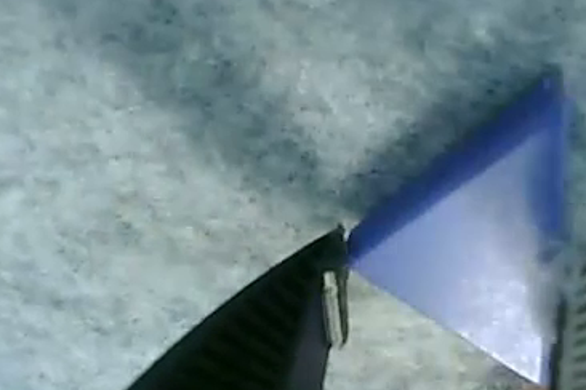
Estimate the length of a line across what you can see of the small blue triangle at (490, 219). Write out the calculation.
True span ≈ 2.9 cm
Endpoints: (380, 204), (567, 231)
Span in the image = √((567 − 380)² + (231 − 204)²) = 189 px
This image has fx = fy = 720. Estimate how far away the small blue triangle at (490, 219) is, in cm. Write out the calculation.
Depth = focal length × true span ÷ span in the image = 720 × 2.9 ÷ 189 = 11.0 cm
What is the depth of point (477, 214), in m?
0.104
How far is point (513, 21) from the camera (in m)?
0.092
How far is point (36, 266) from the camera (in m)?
0.147
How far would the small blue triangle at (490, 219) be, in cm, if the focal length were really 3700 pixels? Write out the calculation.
Depth = focal length × true span ÷ span in the image = 3700 × 2.9 ÷ 189 = 56.8 cm
